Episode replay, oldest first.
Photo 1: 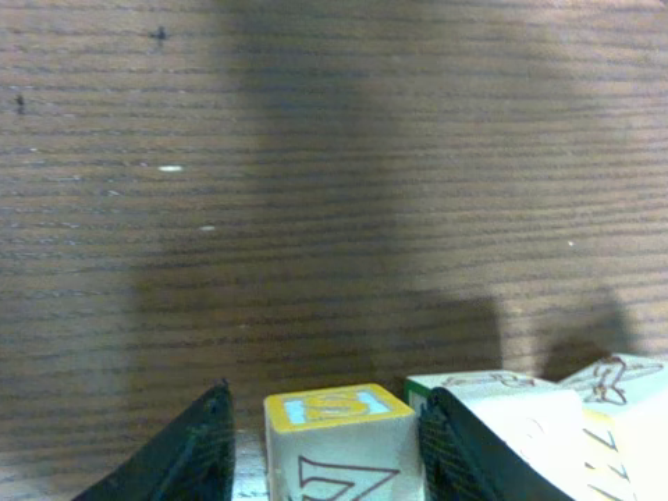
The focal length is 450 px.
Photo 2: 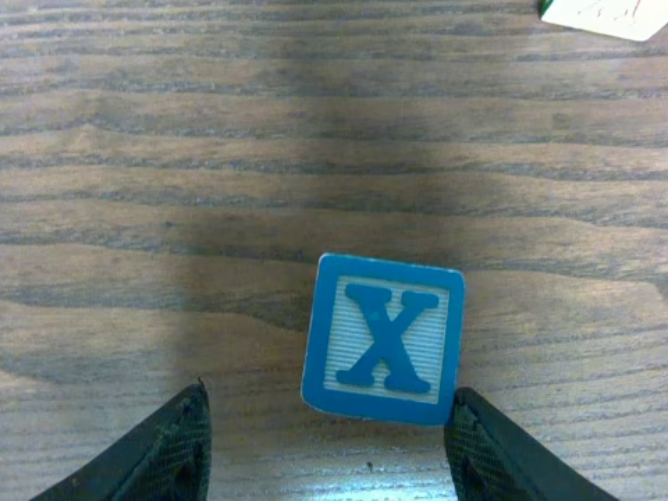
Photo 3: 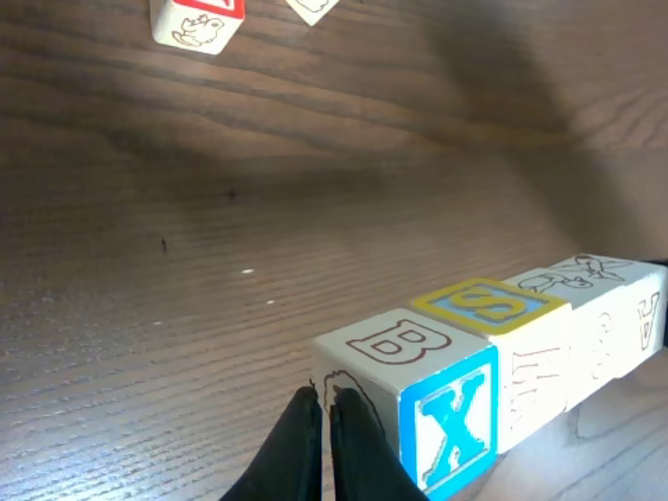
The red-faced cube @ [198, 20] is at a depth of 7 inches.
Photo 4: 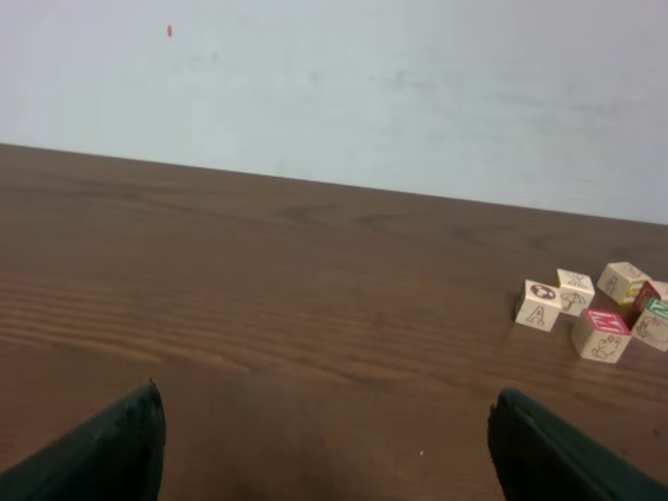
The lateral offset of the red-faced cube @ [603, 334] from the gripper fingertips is 9 inches to the right.
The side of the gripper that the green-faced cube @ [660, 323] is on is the right.
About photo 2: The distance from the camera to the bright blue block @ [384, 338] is 3 inches.
